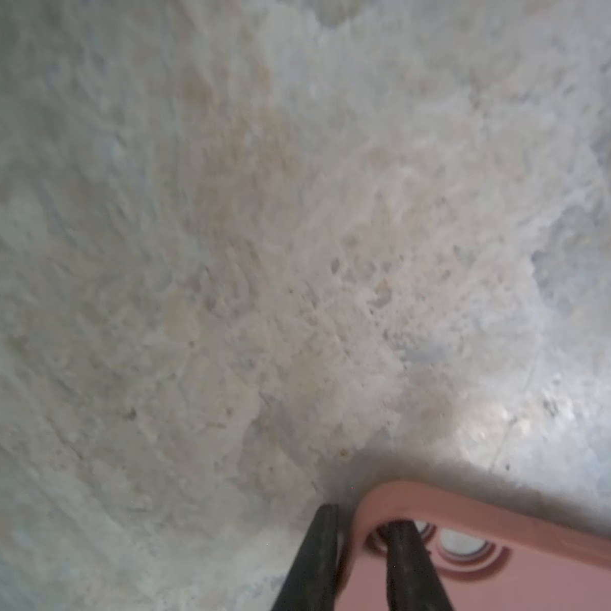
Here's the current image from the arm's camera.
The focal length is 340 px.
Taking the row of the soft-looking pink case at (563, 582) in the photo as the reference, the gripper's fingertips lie above it.
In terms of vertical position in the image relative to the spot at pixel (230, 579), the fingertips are further up.
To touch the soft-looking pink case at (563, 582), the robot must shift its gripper 61 millimeters to the right, 17 millimeters down and 6 millimeters back.
